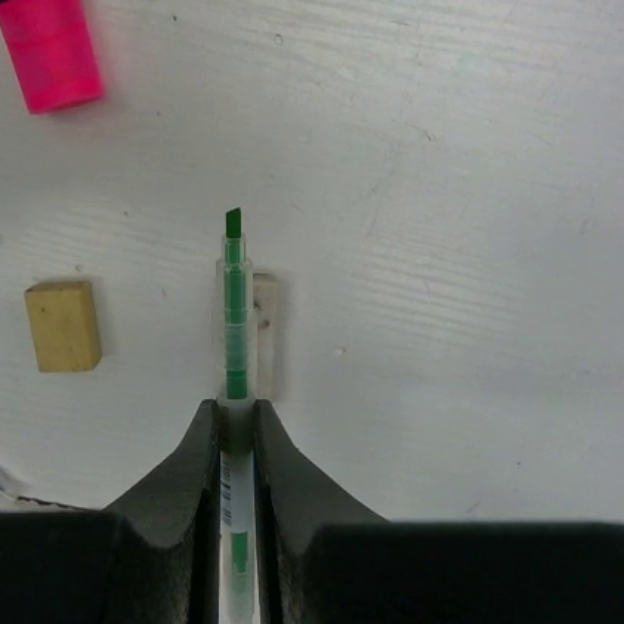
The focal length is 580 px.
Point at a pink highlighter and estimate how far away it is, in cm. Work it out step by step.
Location: (37, 6)
Opposite edges: (6, 43), (84, 21)
Span in pixels = sqrt((84 - 6)^2 + (43 - 21)^2) = 81 px
Real span: about 2.5 cm
Distance = focal length * real span / span in pixels = 580 * 2.5 / 81 = 17.9 cm
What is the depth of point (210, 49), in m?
0.19
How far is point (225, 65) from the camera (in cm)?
19.1
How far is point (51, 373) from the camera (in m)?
0.23
